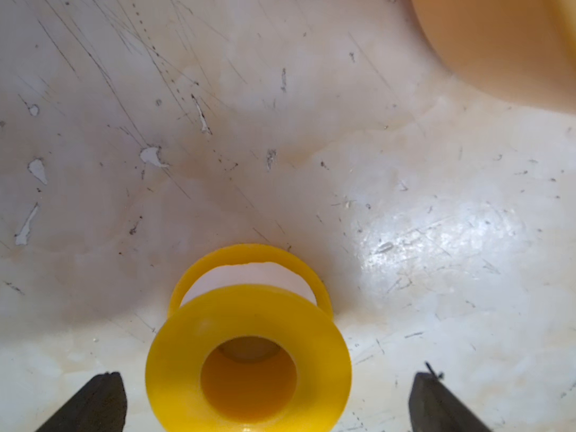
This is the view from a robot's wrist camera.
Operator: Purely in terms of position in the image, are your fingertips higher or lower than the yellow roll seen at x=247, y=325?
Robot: lower
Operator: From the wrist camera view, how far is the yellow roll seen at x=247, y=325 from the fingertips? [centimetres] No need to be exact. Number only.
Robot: 2
